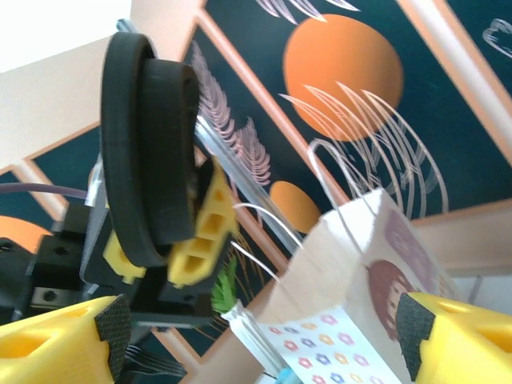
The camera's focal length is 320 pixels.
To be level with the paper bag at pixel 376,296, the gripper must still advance 0.142 meters.
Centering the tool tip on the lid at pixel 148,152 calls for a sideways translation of 0.035 meters left.
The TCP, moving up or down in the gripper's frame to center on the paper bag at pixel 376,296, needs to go 0.132 meters down.
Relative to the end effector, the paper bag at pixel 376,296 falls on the right.
